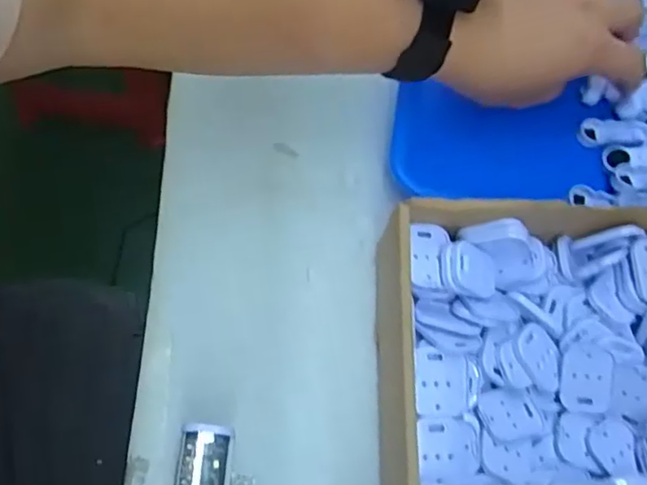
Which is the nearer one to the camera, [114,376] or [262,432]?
[262,432]

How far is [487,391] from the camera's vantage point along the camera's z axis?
1.208 ft

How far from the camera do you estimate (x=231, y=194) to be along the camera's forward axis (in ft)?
1.335

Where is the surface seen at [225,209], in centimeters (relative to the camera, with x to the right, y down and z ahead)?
(-6.8, -2.2, 40.4)

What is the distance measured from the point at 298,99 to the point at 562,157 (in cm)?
19.6

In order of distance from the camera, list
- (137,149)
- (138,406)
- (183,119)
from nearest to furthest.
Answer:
(138,406) < (183,119) < (137,149)

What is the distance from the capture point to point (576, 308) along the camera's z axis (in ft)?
1.250

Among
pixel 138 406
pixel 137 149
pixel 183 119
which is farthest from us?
pixel 137 149

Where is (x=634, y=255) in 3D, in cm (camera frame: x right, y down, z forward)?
(18.7, 0.8, 38.1)

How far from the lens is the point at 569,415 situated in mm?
371

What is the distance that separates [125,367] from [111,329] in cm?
3.5

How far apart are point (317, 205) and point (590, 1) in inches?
8.31

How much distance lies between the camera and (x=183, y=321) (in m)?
0.372

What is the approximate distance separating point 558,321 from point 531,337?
0.021 meters

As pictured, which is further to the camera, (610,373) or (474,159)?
(474,159)

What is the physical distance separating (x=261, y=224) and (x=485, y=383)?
172 millimetres

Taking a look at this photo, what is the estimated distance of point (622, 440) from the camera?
0.367m

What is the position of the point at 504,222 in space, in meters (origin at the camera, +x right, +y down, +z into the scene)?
(0.105, -0.012, 0.364)

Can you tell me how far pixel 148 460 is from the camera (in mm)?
343

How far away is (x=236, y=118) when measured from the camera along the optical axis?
0.420m

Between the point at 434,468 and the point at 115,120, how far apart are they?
1.075 metres

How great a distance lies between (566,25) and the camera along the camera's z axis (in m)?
0.380

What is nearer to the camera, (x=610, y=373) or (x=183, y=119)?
(x=610, y=373)
